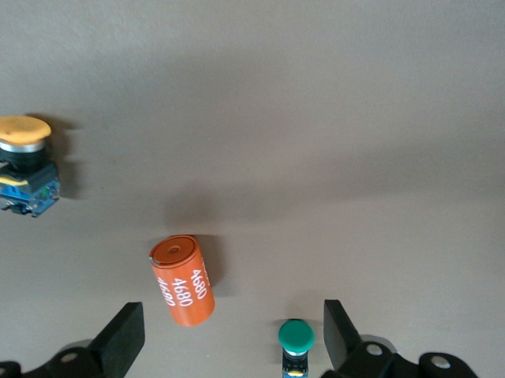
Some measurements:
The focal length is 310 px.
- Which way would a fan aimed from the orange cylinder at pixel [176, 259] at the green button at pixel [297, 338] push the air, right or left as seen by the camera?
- Right
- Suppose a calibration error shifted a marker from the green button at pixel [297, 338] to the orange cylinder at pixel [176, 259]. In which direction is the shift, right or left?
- Left
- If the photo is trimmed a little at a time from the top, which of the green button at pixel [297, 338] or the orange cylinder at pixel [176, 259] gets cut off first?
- The orange cylinder
